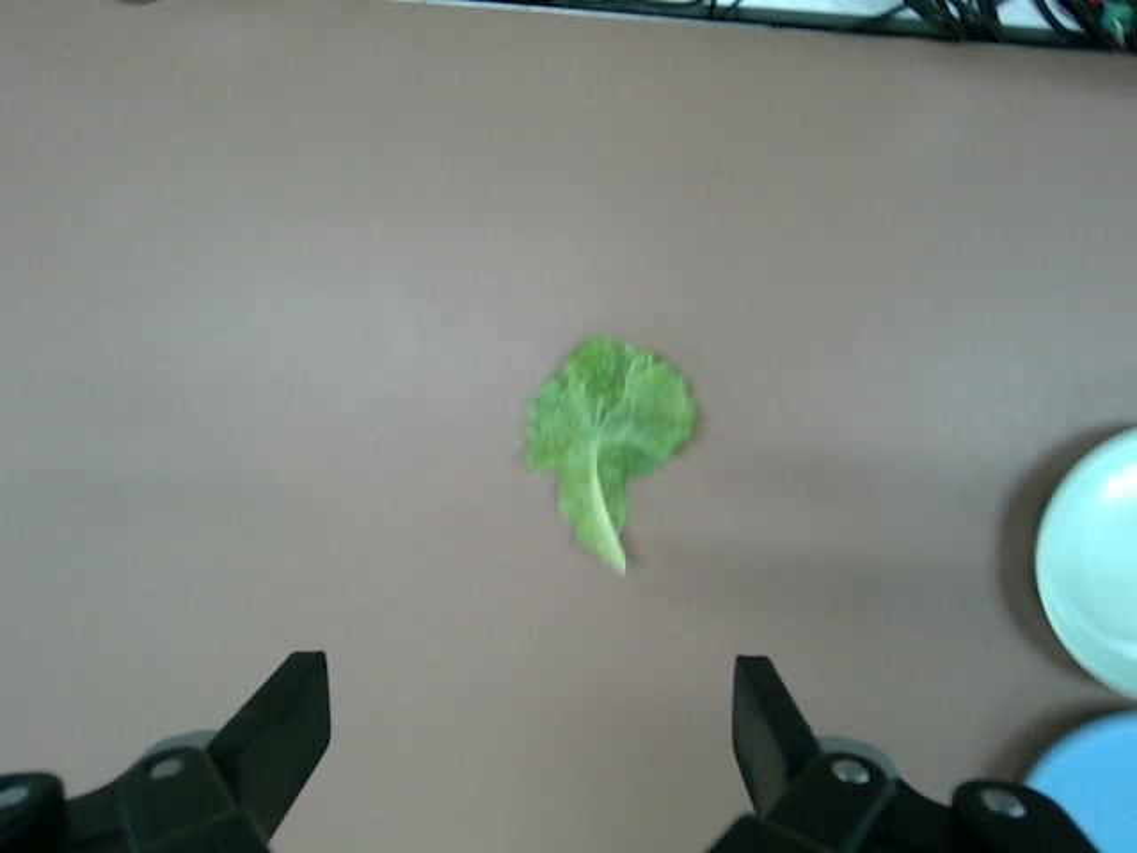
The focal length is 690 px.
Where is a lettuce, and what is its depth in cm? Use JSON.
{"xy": [610, 418], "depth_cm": 52.2}
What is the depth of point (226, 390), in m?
0.555
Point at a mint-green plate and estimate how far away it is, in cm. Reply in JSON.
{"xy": [1088, 534], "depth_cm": 49.9}
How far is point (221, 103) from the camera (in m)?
0.546
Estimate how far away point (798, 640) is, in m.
0.529
